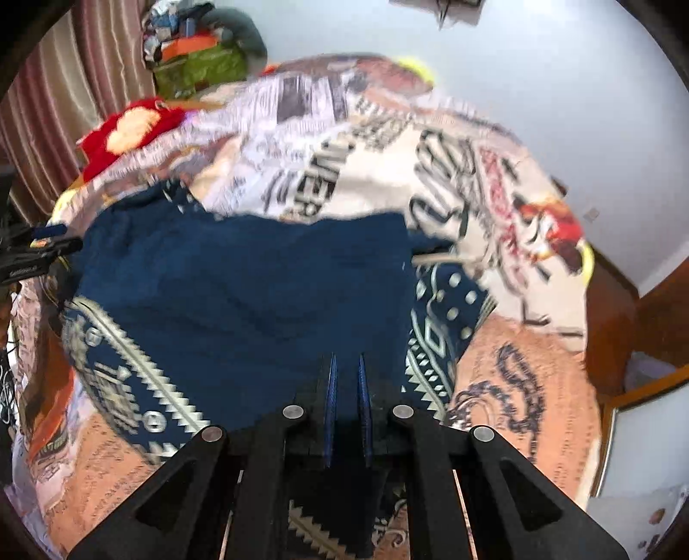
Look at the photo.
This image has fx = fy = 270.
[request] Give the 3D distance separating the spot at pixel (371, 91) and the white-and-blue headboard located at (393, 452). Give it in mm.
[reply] I don't see the white-and-blue headboard anywhere in the frame.
